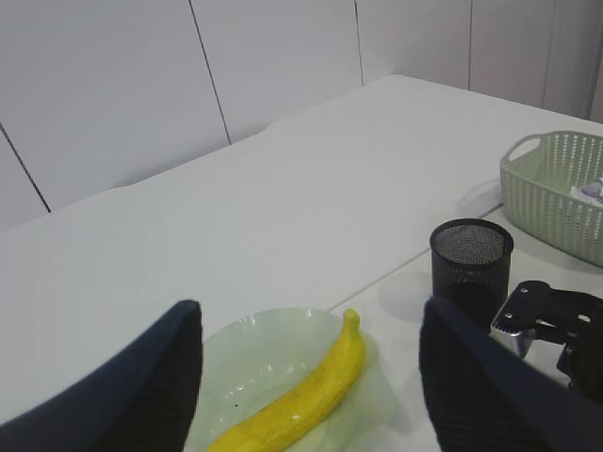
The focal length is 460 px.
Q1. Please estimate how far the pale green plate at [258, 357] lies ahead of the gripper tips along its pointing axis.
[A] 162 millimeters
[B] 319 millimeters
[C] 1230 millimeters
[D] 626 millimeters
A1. B

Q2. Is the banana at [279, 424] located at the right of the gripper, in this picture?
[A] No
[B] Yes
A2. A

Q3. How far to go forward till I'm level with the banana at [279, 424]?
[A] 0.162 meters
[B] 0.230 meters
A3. B

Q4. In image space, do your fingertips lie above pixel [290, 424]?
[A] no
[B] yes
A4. B

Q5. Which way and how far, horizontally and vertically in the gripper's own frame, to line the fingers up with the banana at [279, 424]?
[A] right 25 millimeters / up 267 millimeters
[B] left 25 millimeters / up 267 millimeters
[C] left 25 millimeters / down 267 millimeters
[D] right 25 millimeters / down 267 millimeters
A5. C

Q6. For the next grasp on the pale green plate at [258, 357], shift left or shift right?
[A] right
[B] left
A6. B

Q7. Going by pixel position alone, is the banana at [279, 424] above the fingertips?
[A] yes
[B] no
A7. B

